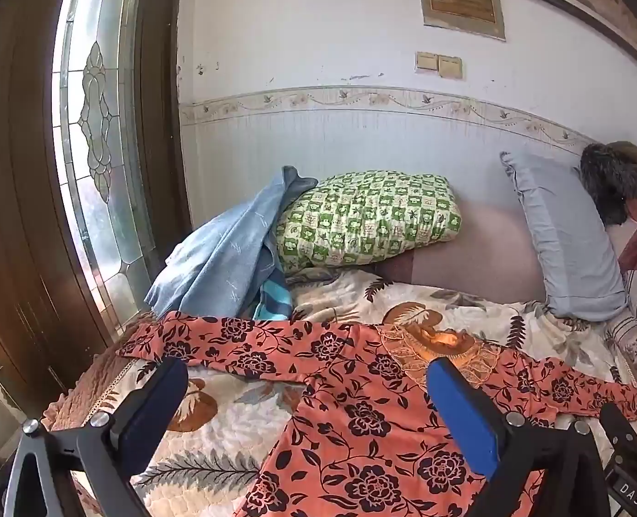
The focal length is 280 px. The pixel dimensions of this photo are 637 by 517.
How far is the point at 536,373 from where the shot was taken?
1.432 ft

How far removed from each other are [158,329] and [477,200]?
3.576 ft

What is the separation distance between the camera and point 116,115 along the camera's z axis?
713mm

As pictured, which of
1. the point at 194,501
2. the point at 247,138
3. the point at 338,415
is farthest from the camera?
the point at 247,138

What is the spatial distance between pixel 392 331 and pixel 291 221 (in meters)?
0.375

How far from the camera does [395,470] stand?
0.298 metres

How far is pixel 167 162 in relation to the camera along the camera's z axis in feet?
3.361

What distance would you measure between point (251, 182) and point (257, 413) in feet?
3.219

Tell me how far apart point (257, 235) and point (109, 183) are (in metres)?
0.624

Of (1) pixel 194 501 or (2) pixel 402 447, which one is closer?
(1) pixel 194 501

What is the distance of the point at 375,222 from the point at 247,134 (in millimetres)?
713

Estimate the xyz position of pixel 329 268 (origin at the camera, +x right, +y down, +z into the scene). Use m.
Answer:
(0.030, 0.026, 0.753)

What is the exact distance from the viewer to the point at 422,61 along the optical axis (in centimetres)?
78.5

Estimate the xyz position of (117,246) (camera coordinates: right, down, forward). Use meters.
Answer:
(-0.732, -0.058, 0.840)

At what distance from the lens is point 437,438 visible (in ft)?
1.123

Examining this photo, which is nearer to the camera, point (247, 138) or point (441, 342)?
point (441, 342)

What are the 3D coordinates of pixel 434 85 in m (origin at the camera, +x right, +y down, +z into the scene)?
(0.420, -0.630, 0.812)

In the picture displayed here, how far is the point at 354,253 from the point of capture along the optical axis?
0.711m

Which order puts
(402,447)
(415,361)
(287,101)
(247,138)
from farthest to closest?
(247,138), (287,101), (415,361), (402,447)

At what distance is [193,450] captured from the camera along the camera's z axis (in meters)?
0.314

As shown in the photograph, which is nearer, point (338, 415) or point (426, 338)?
point (338, 415)

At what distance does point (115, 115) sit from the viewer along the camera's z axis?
71.1 cm

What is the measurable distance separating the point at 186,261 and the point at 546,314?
983mm
